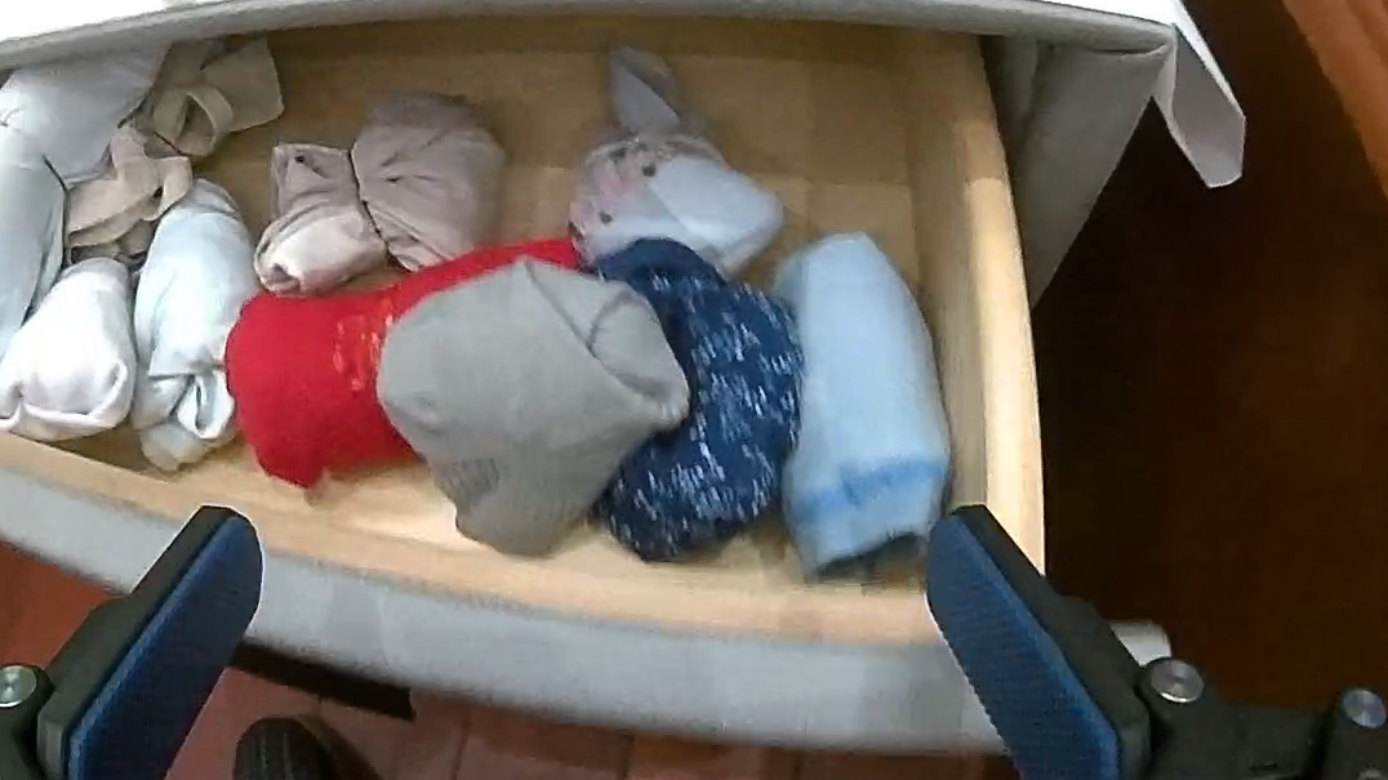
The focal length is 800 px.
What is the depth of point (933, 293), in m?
0.269
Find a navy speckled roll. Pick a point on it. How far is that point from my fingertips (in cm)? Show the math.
Where the fingertips would meet: at (599, 500), depth ≈ 12.9 cm
Navy speckled roll: at (708, 427), depth ≈ 21.9 cm
Ahead = object depth - fingertip depth = 21.9 - 12.9 = 9.0 cm
Right of the fingertips ≈ 3.1 cm
Down from the fingertips ≈ 0.4 cm
Total distance = sqrt(ahead^2 + right^2 + down^2) = sqrt(9.0^2 + 3.1^2 + 0.4^2) = 9.5 cm
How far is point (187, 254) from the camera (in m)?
0.289
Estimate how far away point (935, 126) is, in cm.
26.7
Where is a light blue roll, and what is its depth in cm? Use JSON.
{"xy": [857, 427], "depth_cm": 21.3}
